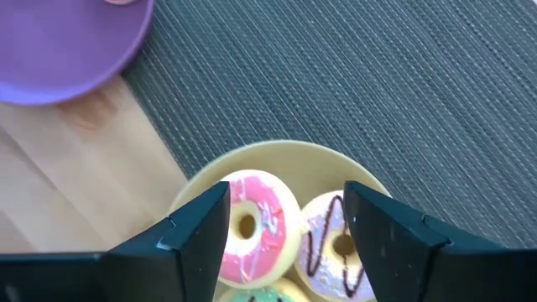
(1) I need the approach-axis distance from the fingertips to the white-brown donut at pixel (x=331, y=243). In cm, please.
Solution: 6.8
(2) Please say if the white-brown donut at pixel (x=331, y=243) is on the left or right of the tool.
Solution: right
(3) How far is the cream plate at pixel (x=277, y=155) from me, looking through this camera? In cm, please.
Solution: 22.1
(4) Is the gripper lined up with the pink donut at pixel (x=251, y=222) to within 4cm? Answer yes or no.
Solution: no
(5) Is the pink donut at pixel (x=251, y=222) still farther away than 20cm along the line the tool tip is pointing? Answer yes or no.
Solution: no
(6) Quick one: lateral offset from the jaws to the cream plate at pixel (x=277, y=155)? In cm, please. Positive means right.
Solution: -0.3
